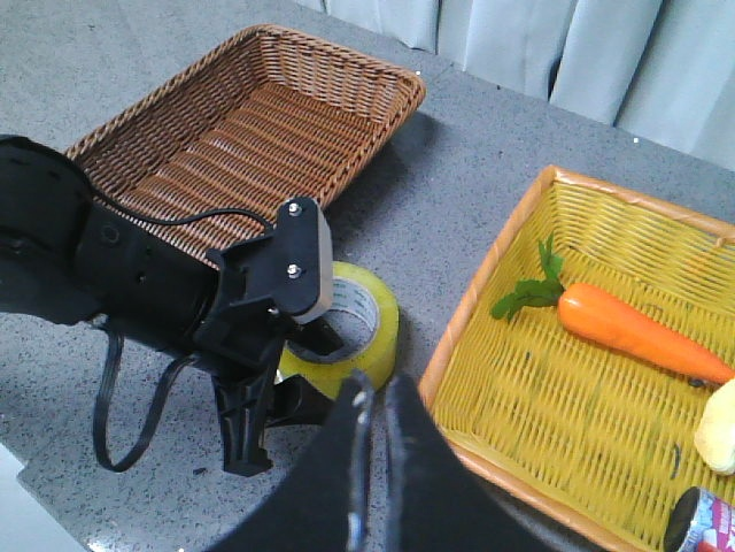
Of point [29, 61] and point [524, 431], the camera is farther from point [29, 61].
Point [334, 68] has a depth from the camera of 63.0 cm.
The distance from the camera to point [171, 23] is 78.4 cm.
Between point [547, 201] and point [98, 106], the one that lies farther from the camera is point [98, 106].
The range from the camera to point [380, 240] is 54.3 cm.
